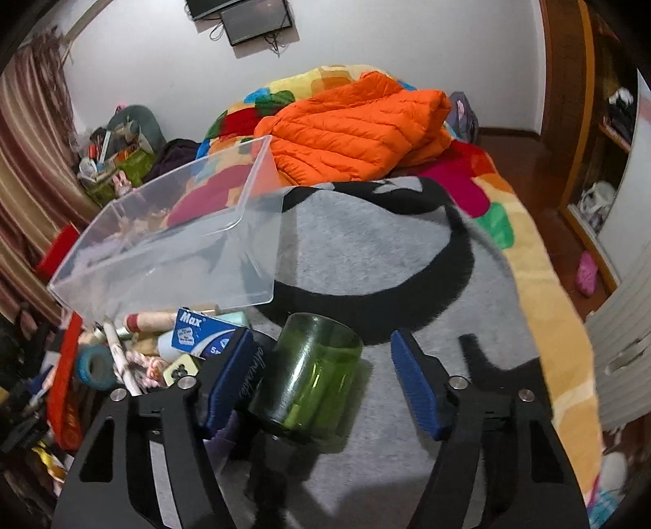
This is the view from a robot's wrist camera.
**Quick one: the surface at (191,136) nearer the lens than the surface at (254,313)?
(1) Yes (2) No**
2

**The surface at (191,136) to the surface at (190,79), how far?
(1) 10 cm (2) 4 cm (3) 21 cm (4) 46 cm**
4

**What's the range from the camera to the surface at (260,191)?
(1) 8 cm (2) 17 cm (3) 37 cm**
2

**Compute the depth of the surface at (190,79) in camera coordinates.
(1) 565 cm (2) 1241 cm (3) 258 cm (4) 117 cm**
4

